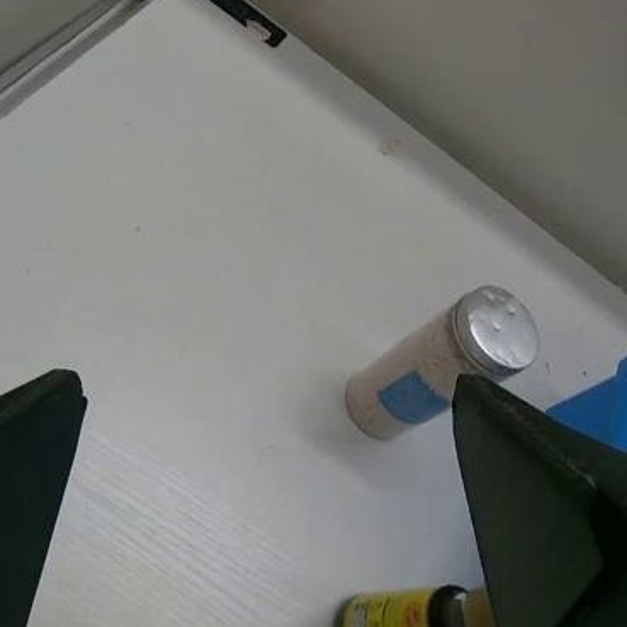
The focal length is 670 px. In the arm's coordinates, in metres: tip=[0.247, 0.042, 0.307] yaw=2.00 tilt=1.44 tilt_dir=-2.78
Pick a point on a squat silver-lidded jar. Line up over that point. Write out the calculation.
Squat silver-lidded jar: at (488, 335)
Where the gripper would land: (49, 580)
Gap right in the image ≈ 0.207 m
Gap up in the image ≈ 0.134 m
Image right, in the arm's axes = (cos(yaw), sin(yaw)) = (cos(2.00), sin(2.00)) = (-0.416, 0.909)
Image up, in the arm's axes = (-sin(yaw), cos(yaw)) = (-0.909, -0.416)
Move = gap right × image right + gap up × image up = 0.207 × (-0.416, 0.909) + 0.134 × (-0.909, -0.416) = (-0.208, 0.132) m
New position = tip + move = (0.247, 0.042) + (-0.208, 0.132) = (0.039, 0.174) m
Distance to move = √((-0.208)² + 0.132²) = 0.246 m
Lined up before the move (within 0.02 m)? 0.246 ≥ 0.02, so no
